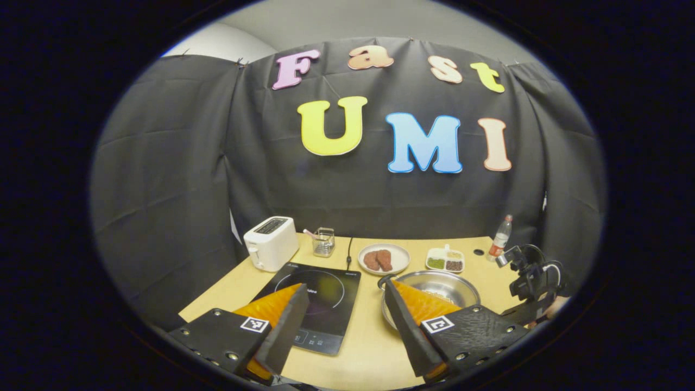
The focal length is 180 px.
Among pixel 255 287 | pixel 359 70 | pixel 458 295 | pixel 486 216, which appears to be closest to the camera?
pixel 458 295

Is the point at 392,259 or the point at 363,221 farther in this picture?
the point at 363,221

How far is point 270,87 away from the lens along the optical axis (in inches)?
28.66

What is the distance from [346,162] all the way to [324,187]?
178 mm

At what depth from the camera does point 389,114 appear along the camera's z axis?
0.68 meters

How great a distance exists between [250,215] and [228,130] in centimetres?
66.9

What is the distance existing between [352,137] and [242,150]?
67.1 centimetres

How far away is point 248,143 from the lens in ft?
2.80

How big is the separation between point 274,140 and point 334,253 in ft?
2.35

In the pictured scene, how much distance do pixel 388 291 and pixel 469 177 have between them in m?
0.82

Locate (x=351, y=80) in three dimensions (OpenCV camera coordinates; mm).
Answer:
(21, -655, 652)

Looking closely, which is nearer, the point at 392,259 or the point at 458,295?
the point at 458,295

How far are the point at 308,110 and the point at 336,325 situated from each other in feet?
3.13

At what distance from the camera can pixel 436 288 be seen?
424mm

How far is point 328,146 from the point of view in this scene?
774 millimetres

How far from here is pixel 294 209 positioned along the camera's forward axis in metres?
0.92

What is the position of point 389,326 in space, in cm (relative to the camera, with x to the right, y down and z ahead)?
(11.3, 38.5, 33.6)

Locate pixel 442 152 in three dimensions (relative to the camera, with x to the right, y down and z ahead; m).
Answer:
(0.439, -0.249, 0.685)

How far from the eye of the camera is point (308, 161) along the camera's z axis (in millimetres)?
824

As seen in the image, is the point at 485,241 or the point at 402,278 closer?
the point at 402,278

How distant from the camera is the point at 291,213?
934 mm

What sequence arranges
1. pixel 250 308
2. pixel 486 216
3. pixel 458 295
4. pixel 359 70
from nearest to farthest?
pixel 250 308 < pixel 458 295 < pixel 359 70 < pixel 486 216

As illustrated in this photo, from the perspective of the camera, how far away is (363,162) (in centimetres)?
77.7
